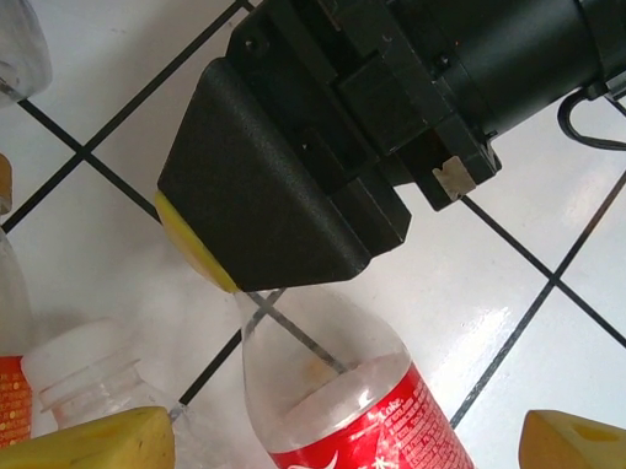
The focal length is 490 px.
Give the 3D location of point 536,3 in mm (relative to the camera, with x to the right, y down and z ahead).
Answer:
(50, -52, 108)

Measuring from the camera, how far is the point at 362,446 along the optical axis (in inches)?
5.80

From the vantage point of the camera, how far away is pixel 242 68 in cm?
11.7

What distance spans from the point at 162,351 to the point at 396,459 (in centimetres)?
10.6

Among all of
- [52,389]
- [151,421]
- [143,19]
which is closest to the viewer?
[151,421]

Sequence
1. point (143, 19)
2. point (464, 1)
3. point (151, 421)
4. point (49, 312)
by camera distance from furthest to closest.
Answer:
point (143, 19)
point (49, 312)
point (464, 1)
point (151, 421)

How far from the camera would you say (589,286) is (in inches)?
9.24

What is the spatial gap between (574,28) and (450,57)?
28mm

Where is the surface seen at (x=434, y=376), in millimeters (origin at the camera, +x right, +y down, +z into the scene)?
(56, 65, 217)

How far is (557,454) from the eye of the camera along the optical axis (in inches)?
2.97

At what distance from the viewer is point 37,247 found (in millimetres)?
202

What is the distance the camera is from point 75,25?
218 mm

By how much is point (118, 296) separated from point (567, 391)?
0.21 metres

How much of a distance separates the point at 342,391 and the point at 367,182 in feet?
0.24

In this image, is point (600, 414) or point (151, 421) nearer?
point (151, 421)

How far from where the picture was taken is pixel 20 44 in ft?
0.60

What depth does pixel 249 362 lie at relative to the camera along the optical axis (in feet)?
0.68

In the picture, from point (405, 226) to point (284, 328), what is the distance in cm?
10.2

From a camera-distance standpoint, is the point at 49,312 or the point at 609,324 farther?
the point at 609,324

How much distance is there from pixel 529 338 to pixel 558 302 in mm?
24

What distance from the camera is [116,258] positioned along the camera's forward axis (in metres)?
0.21

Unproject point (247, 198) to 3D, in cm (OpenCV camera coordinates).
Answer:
(-1.6, -0.9, 12.1)

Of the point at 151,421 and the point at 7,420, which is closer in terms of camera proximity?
the point at 151,421
